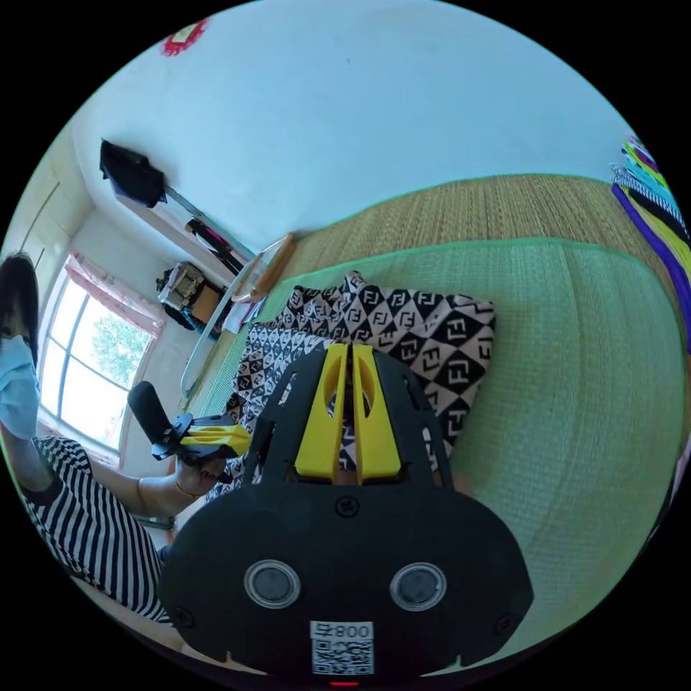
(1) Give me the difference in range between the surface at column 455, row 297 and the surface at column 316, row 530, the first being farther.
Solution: 0.225 m.
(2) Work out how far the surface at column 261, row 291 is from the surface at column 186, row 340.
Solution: 3.228 m.
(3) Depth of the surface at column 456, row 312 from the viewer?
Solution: 0.250 m.
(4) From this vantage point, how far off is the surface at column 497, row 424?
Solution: 0.187 m.
